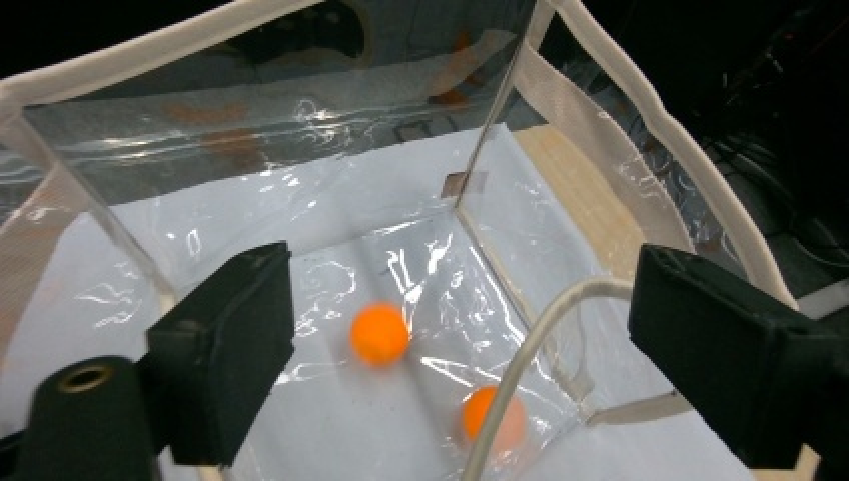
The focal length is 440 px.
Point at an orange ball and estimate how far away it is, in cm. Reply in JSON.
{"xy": [379, 327], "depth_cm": 29.5}
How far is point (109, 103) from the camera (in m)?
0.163
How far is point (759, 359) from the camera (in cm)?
6.4
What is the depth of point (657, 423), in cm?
32.1
